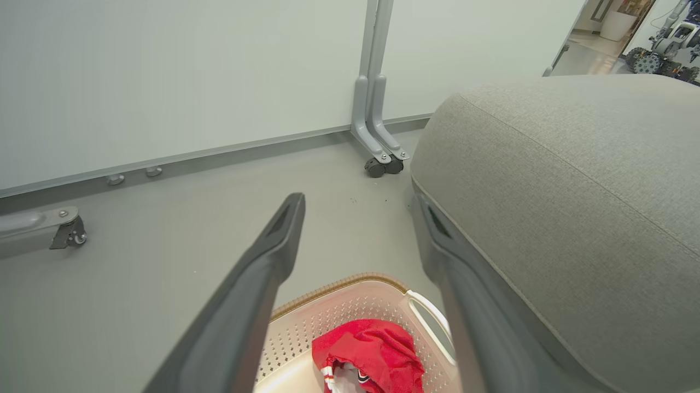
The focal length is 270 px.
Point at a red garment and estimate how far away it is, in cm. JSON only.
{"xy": [368, 343], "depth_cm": 35.6}
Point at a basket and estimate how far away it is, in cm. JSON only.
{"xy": [368, 295], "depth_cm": 42.4}
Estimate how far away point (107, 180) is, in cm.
67.0
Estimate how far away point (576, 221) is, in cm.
35.6
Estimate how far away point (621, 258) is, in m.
0.319
